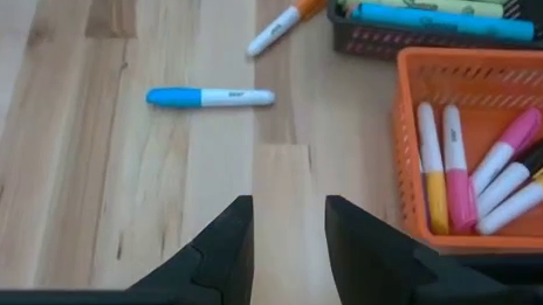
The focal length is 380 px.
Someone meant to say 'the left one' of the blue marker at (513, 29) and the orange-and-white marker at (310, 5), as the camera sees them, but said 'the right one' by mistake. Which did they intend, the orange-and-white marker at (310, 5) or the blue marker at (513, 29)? The orange-and-white marker.
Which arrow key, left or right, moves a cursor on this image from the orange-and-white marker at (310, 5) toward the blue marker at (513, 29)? Right.
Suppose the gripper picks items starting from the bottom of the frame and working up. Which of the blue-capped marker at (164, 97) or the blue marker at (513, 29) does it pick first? The blue-capped marker.
